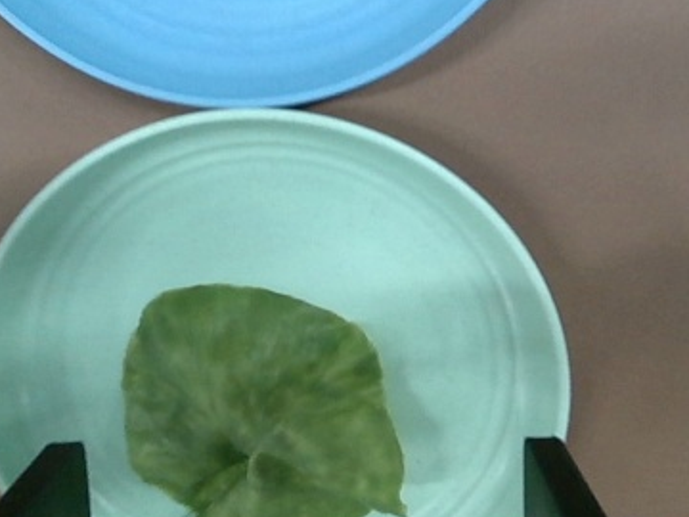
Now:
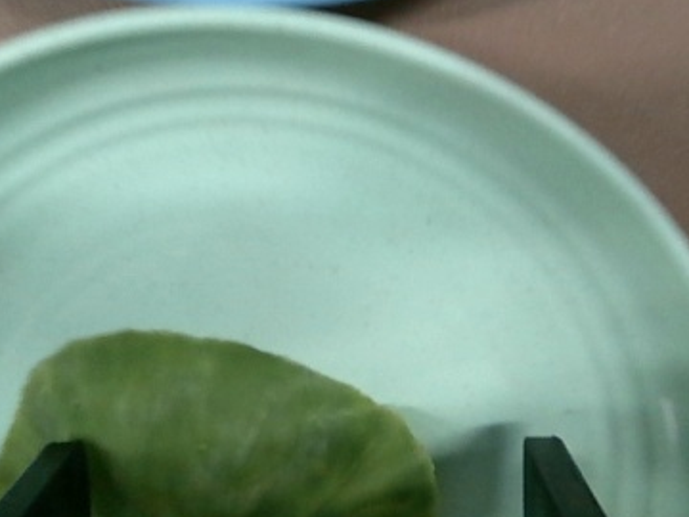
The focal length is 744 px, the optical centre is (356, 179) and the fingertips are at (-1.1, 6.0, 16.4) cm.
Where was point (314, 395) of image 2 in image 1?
[310, 317]
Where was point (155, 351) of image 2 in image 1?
[215, 295]
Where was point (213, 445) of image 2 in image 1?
[252, 347]
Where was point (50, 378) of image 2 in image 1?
[153, 314]
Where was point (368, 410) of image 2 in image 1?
[341, 325]
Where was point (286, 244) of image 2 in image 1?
[288, 228]
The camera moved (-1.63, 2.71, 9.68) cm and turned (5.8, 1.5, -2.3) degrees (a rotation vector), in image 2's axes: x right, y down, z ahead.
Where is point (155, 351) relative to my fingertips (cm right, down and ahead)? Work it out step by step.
In image 1: (215, 295)
Lens distortion: small
With the camera's turn undone = (215, 295) rotated by (-5.8, -1.5, 2.3) degrees = (185, 368)
Shift in x = 185 - 155 = 30 px
Pixels from centre = 185 - 356 = -171 px
Depth = (focal length * move right - pixels from centre * move ahead) / shift = (744 * (-1.63) - (-171) * 9.68) / 30 = (-1212.72 - (-1655.28)) / 30 = 442.56 / 30 = 14.8 cm
Right of the camera = (x - centre x) * depth / focal length = (155 - 356) * 14.8 / 744 = -4.0 cm
Down from the camera = (y - centre y) * depth / focal length = (351 - 179) * 14.8 / 744 = 3.4 cm
From the fingertips = (right, down, depth) - fingertips = (-4.0, 3.4, 14.8) - (-1.1, 6.0, 16.4) = (-2.9, -2.6, -1.6) cm
Is that point where the fingertips would close? no
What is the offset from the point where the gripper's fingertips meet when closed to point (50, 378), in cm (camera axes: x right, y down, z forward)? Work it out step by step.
In image 1: (153, 314)
Lens distortion: small
With the camera's turn undone = (153, 314) rotated by (-5.8, -1.5, 2.3) degrees = (120, 386)
Shift in x = 120 - 50 = 70 px
Pixels from centre = 120 - 356 = -236 px
Depth = (focal length * move right - pixels from centre * move ahead) / shift = (744 * (-1.63) - (-236) * 9.68) / 70 = (-1212.72 - (-2284.48)) / 70 = 1071.76 / 70 = 15.3 cm
Right of the camera = (x - centre x) * depth / focal length = (50 - 356) * 15.3 / 744 = -6.3 cm
Down from the camera = (y - centre y) * depth / focal length = (378 - 179) * 15.3 / 744 = 4.1 cm
From the fingertips = (right, down, depth) - fingertips = (-6.3, 4.1, 15.3) - (-1.1, 6.0, 16.4) = (-5.2, -1.9, -1.1) cm
Is that point where the fingertips would close? no
